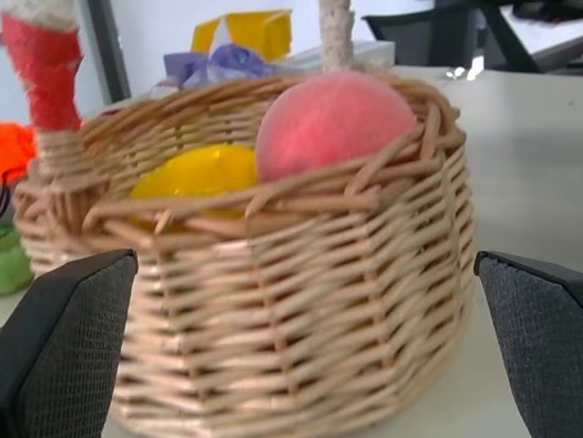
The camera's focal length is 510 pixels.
**Question:** Is the spot at 241,98 less than 500 mm away from where the picture was taken? Return a boolean.
**Answer:** True

**Question:** Is the basket wall at 274,307 less than 200 mm away from where the picture was taken? Return a boolean.
**Answer:** True

**Question:** Is the peach at 332,119 less than 300 mm away from where the picture was taken? Return a boolean.
**Answer:** True

**Question:** Is the spot at 543,414 less than 100 mm away from where the picture was taken? Return a boolean.
**Answer:** True

**Question:** Is the spot at 278,161 less than 400 mm away from where the picture was taken? Return a boolean.
**Answer:** True

**Question:** Is the spot at 388,90 less than 110 mm away from where the picture was taken? Return a boolean.
**Answer:** False

